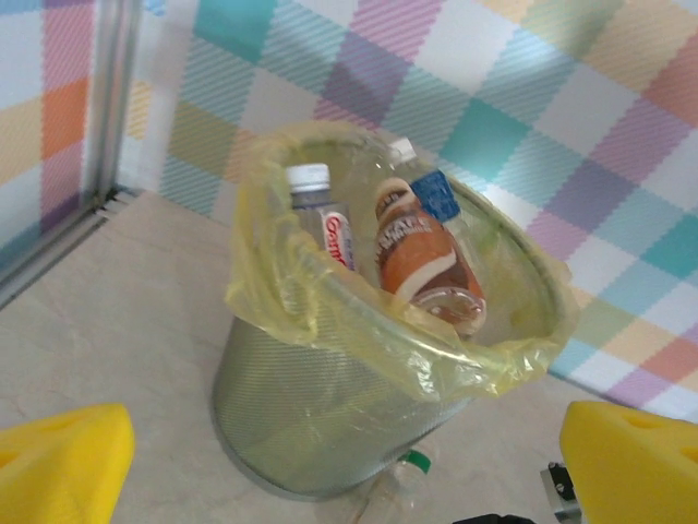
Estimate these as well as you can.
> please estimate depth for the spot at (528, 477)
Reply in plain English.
It's 57.3 centimeters away.
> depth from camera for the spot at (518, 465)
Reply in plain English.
58.1 centimeters, roughly.
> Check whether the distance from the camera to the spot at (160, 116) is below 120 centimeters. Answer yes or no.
yes
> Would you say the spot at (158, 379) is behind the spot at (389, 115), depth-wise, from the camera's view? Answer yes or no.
no
